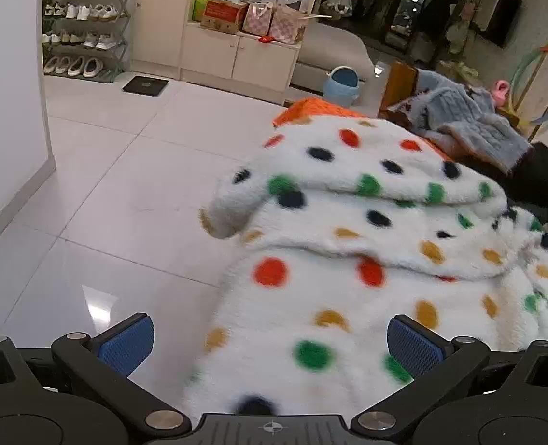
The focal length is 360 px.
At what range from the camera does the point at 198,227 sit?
1480mm

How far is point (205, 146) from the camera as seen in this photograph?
193.2 cm

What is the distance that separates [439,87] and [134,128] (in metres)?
1.656

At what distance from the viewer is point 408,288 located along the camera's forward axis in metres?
0.389

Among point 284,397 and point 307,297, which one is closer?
point 284,397

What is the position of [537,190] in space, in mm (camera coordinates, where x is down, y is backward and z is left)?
(-67, -591, -533)

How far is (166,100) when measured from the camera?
7.283 feet

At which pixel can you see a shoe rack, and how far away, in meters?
(84, 19), 1.972 meters

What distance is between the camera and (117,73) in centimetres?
235.9

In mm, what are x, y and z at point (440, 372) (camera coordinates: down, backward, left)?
(36, -76, -40)

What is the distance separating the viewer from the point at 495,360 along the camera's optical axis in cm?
8.0

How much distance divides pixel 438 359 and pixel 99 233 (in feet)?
4.737

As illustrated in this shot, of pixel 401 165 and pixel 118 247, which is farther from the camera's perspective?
pixel 118 247

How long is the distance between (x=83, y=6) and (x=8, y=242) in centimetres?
183.1

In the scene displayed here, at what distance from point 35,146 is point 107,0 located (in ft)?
4.474

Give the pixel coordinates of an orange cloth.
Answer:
[316, 110]

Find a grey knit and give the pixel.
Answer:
[470,120]

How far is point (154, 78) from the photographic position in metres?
2.429

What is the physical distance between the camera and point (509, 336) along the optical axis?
0.347 metres

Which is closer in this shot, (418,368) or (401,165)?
(418,368)
